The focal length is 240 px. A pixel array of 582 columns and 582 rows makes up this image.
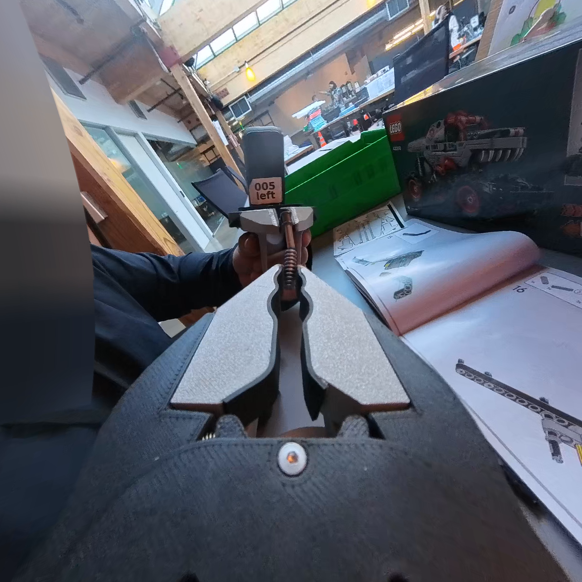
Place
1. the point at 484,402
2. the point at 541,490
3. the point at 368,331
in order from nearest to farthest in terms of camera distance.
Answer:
1. the point at 368,331
2. the point at 541,490
3. the point at 484,402

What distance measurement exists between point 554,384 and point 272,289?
0.165 meters

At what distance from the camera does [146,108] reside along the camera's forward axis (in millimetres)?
4993

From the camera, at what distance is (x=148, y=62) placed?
3.857 metres

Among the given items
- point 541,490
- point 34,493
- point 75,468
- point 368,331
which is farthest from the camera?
point 75,468

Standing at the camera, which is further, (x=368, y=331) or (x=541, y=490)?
(x=541, y=490)

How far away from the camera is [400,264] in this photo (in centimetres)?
24.4

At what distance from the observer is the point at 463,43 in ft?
11.524

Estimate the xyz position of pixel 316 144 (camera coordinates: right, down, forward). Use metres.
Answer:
(0.472, -2.762, 4.612)

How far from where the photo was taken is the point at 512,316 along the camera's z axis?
0.174m

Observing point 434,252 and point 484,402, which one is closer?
point 484,402

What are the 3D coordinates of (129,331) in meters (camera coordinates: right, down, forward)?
(-0.205, 0.051, 0.310)

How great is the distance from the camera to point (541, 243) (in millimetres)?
210

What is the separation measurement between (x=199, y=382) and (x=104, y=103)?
5428 millimetres

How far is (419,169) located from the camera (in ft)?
0.976

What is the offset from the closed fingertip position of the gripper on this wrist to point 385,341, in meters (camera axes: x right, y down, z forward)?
(0.033, 0.031, -0.069)

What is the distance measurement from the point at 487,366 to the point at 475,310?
0.168 ft

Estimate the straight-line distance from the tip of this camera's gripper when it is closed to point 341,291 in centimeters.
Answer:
16.3

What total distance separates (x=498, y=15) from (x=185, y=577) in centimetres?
53.4

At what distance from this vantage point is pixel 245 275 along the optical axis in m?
0.309

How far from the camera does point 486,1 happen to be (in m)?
3.817

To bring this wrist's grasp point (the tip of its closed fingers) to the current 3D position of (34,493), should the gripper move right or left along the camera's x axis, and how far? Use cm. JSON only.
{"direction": "left", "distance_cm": 18.0}

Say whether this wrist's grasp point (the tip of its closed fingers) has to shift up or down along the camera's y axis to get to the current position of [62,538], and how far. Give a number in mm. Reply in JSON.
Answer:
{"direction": "down", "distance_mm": 57}

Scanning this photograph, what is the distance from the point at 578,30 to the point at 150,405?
0.971 ft

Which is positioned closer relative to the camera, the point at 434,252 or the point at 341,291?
the point at 434,252

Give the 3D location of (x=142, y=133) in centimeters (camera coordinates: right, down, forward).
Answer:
(-264.4, -280.6, 436.0)

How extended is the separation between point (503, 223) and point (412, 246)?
8.7 centimetres
